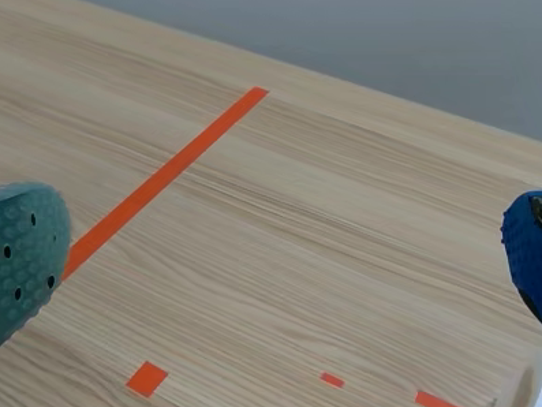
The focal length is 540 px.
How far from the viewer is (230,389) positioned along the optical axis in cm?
35.2

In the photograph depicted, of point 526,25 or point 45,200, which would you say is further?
point 526,25

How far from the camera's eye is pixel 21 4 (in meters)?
0.737

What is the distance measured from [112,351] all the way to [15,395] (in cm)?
6.1

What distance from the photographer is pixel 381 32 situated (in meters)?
1.070

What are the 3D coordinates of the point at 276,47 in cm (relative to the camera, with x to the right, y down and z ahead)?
(1.2, -31.3, 106.9)

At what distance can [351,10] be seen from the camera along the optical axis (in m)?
1.028

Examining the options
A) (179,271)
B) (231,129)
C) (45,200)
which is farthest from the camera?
(231,129)

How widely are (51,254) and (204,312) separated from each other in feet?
0.959

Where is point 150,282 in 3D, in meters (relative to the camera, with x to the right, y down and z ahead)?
(-0.089, 0.059, 0.415)

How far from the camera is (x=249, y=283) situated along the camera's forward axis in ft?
1.346

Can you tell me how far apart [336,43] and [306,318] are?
81.1 centimetres

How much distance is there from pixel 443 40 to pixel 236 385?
3.157 ft

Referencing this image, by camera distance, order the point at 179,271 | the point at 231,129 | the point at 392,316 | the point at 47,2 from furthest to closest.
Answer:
the point at 47,2
the point at 231,129
the point at 179,271
the point at 392,316

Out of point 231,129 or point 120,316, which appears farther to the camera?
point 231,129

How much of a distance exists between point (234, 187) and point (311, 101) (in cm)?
15.3

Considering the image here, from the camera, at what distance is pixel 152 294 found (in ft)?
1.334

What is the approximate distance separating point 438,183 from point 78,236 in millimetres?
313

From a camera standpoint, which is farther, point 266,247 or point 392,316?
point 266,247

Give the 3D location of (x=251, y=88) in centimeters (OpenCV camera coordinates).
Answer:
(-2.0, -12.7, 59.4)

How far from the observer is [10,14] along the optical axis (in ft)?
2.356

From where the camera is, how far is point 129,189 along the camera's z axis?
0.487m

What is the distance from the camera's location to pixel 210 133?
1.769 feet
